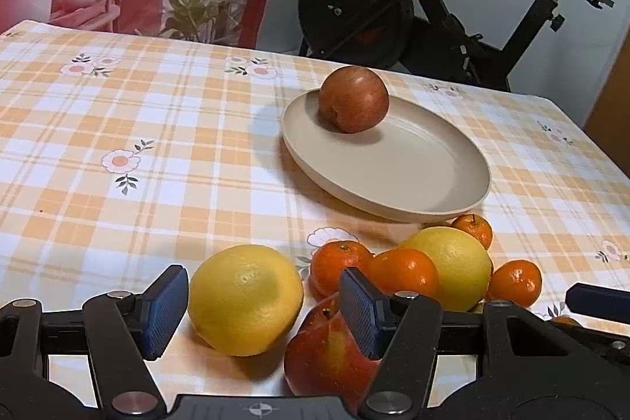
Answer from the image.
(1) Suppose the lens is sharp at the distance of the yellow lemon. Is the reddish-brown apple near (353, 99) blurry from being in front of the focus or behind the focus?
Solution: behind the focus
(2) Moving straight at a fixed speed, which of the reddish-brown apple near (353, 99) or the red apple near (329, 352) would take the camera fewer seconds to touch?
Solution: the red apple
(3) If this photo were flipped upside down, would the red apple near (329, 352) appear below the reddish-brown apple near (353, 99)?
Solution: no
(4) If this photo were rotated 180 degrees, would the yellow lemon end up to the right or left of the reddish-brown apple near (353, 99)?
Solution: right
